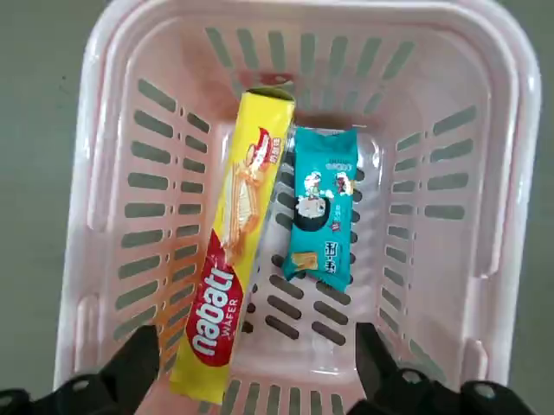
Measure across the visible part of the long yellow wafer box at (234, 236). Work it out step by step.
Physical size ~ 20.3 cm
Endpoints: (194, 398), (272, 87)
Size in pixels = sqrt((272 - 194)**2 + (398 - 87)**2) = 321 px
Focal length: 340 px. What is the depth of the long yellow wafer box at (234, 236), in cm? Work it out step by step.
Depth = focal length * physical size / size in pixels = 340 * 20.3 / 321 = 21.5 cm
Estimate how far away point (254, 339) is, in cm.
30.0
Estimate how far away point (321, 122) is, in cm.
28.8
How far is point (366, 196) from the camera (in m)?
0.292
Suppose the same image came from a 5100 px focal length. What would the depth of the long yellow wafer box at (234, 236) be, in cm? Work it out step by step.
Depth = focal length * physical size / size in pixels = 5100 * 20.3 / 321 = 322.5 cm
